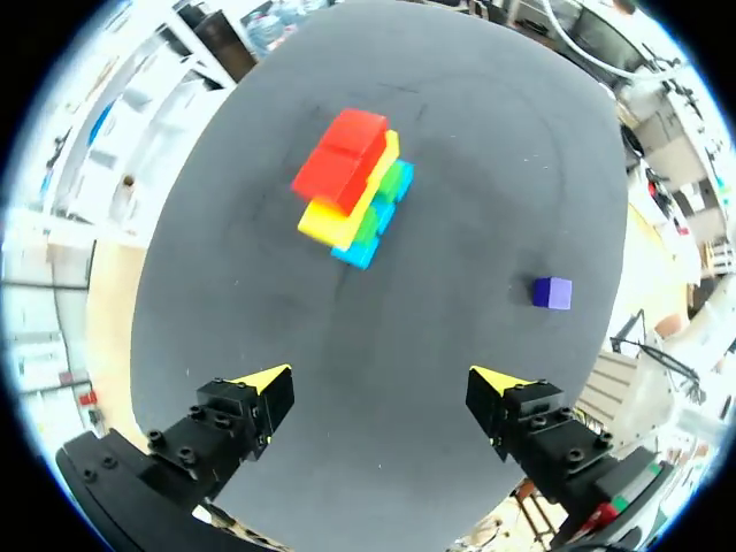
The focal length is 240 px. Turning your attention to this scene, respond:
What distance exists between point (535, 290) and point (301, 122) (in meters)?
0.34

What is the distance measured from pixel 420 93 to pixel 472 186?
0.498 ft

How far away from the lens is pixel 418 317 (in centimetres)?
22.8

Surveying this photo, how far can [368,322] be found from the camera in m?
0.23

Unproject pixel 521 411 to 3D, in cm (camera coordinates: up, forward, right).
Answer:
(-4.2, 5.9, 4.5)

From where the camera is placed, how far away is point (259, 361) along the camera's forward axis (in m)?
0.24

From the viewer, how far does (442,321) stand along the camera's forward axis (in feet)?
0.74

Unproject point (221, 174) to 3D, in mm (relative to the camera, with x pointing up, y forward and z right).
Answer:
(148, 259, -218)

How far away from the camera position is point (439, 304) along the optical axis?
0.745 feet

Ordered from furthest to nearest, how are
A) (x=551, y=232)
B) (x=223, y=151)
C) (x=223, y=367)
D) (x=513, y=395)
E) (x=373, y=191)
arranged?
(x=223, y=151) → (x=223, y=367) → (x=551, y=232) → (x=373, y=191) → (x=513, y=395)

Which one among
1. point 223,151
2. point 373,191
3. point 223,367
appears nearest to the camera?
point 373,191

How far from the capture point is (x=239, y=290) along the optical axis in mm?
245

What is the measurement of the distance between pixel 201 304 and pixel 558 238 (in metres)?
0.44

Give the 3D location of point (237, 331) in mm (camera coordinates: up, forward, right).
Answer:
(-59, 243, -164)

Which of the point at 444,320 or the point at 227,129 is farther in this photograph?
the point at 227,129

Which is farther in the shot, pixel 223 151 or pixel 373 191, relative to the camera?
pixel 223 151

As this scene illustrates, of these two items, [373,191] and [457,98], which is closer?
[373,191]

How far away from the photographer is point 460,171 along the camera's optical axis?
23.4 centimetres

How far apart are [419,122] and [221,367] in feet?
1.26

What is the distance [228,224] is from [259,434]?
26.7cm

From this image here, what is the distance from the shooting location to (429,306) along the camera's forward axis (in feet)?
0.75

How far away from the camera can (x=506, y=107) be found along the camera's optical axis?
9.19 inches

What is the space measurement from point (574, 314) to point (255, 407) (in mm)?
305
